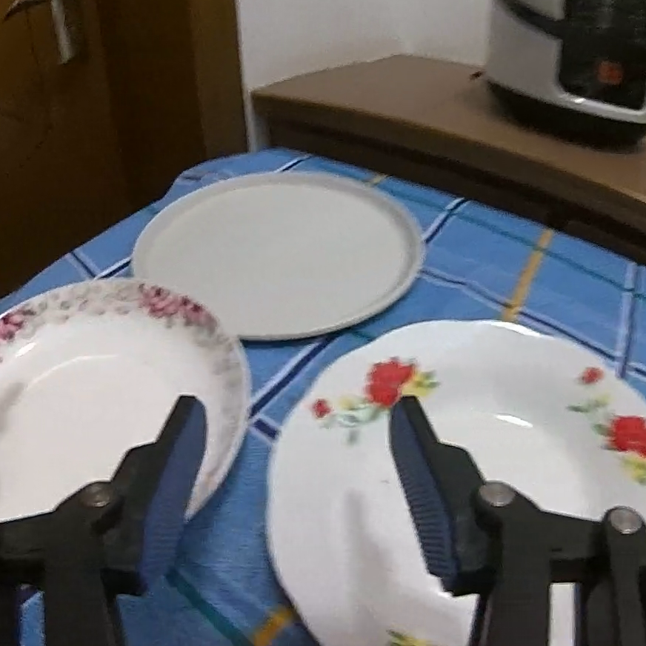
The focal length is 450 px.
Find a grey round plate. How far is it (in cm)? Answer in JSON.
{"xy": [278, 260], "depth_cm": 30.4}
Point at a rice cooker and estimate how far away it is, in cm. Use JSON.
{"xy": [573, 46], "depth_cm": 30.7}
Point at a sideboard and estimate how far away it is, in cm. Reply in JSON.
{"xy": [381, 98], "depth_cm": 47.3}
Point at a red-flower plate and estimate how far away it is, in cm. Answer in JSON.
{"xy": [531, 452], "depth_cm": 17.7}
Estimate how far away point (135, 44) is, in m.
0.472
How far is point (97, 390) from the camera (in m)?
0.216
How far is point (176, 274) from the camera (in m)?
0.296
